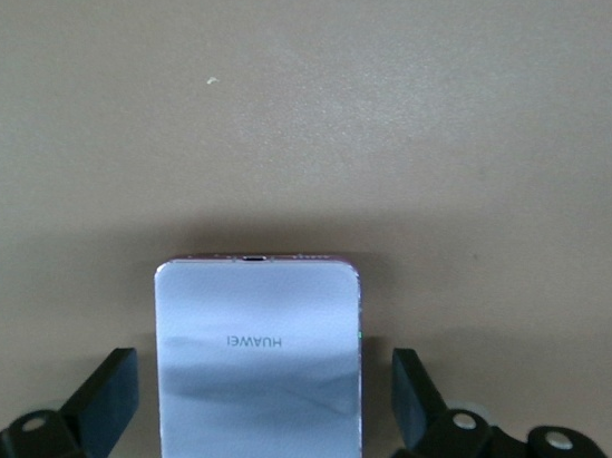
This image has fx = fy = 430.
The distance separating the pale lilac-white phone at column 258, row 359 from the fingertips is 0.01 meters.
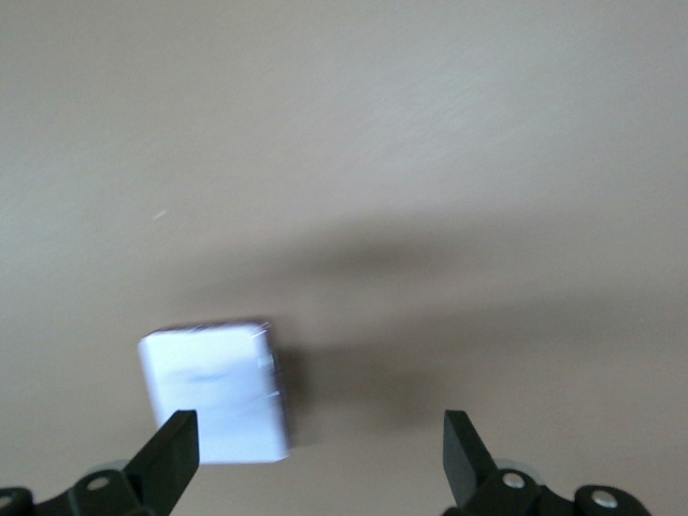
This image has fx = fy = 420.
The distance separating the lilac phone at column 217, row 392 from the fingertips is 0.10 meters.
